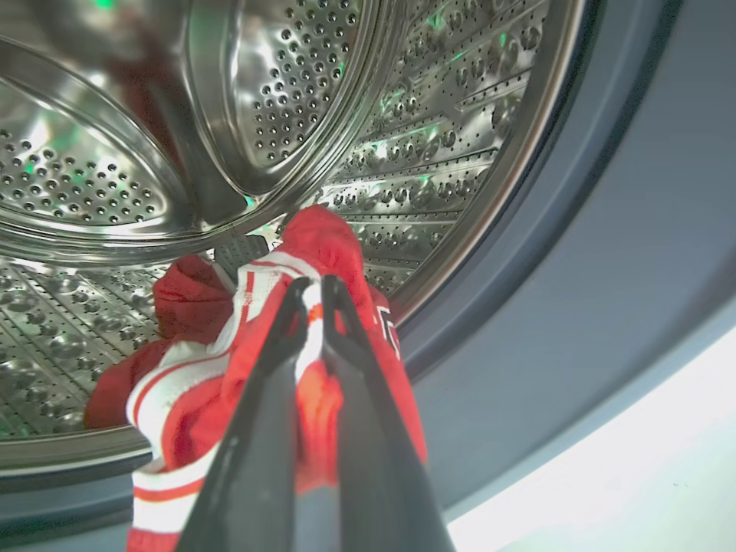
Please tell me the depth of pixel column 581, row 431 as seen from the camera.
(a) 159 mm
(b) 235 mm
a
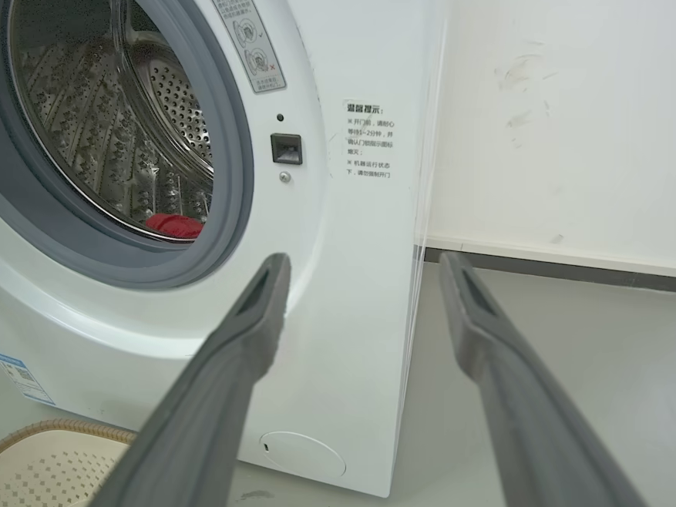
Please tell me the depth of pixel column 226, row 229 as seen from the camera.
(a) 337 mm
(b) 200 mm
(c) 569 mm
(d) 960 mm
a
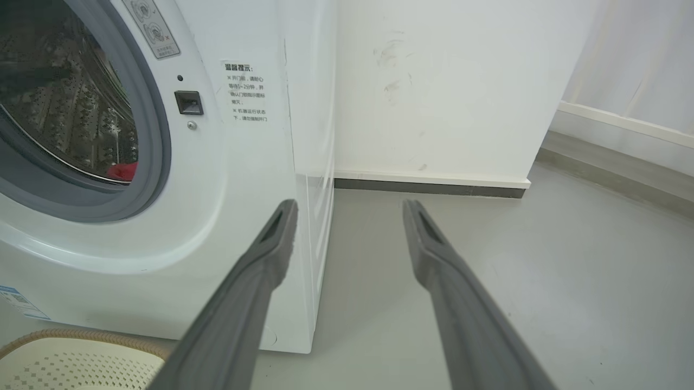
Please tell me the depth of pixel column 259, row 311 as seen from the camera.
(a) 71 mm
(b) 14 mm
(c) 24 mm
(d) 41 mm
a
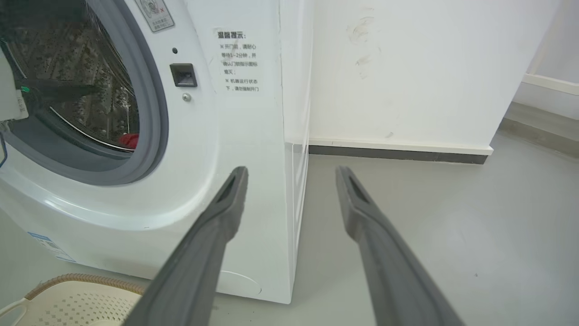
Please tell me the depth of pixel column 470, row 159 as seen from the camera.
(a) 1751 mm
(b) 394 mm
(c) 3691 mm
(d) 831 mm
d
